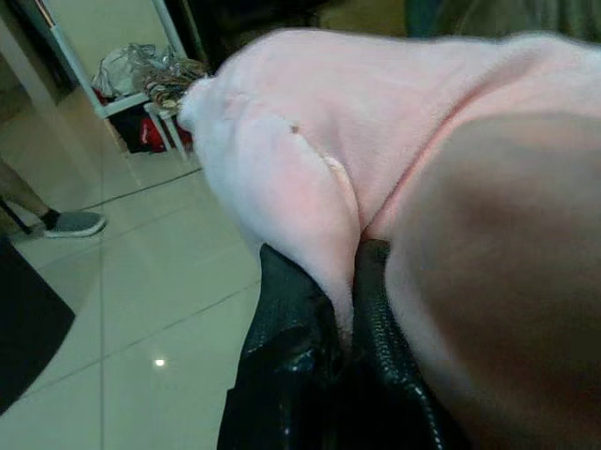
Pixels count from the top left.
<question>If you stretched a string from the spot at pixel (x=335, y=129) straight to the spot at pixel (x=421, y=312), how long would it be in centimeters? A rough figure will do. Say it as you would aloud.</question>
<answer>Five centimetres</answer>
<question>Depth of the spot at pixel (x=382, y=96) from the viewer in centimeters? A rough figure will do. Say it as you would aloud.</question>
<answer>Ten centimetres</answer>
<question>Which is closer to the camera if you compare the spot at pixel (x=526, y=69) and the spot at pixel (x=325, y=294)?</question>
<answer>The spot at pixel (x=325, y=294)</answer>
